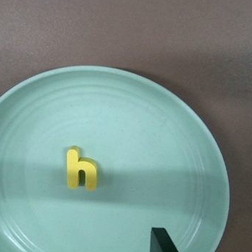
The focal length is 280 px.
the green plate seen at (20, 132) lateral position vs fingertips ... Left by 4.3 centimeters
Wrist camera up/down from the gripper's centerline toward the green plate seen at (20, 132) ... Up
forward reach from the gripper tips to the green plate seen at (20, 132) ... 6.6 centimeters
